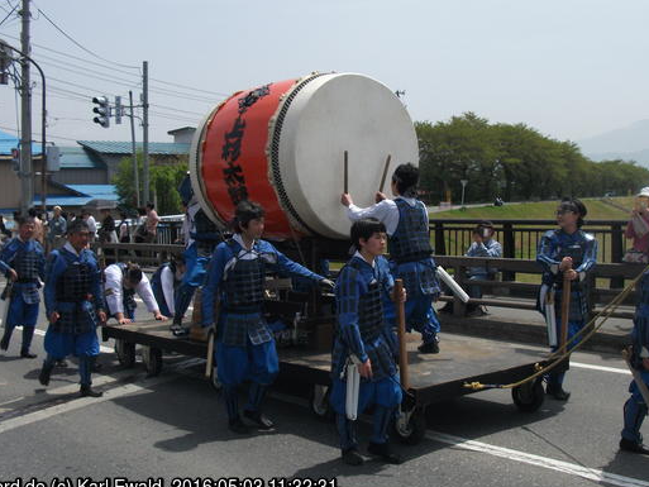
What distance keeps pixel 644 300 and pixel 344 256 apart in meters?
3.21

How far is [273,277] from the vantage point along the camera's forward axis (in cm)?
743

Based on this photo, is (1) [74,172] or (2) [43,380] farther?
(1) [74,172]

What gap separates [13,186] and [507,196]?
35023mm

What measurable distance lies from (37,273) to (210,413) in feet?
14.2

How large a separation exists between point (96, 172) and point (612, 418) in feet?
195

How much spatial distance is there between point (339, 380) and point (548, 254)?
274 centimetres

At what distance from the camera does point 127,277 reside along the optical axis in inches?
354

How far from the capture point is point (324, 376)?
584 cm

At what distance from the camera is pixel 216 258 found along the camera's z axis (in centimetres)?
606

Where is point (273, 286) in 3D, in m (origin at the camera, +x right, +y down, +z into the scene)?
(-0.49, 0.41, 7.36)

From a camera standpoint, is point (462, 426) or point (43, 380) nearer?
point (462, 426)

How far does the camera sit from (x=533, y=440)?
18.6 feet

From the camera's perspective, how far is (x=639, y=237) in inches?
376

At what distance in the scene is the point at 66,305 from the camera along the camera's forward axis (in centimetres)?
738

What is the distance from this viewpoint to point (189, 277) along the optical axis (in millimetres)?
7908

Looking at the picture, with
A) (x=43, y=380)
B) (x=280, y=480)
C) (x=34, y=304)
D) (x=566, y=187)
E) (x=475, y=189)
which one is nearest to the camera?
(x=280, y=480)

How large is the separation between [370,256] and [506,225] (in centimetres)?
947

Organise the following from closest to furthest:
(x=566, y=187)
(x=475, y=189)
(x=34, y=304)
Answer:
(x=34, y=304) < (x=475, y=189) < (x=566, y=187)

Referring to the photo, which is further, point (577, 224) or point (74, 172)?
point (74, 172)

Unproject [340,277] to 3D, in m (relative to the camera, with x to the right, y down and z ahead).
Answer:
(0.11, 0.23, 5.10)

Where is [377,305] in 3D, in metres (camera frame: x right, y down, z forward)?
(0.36, 0.42, 5.19)

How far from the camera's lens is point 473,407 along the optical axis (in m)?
6.62
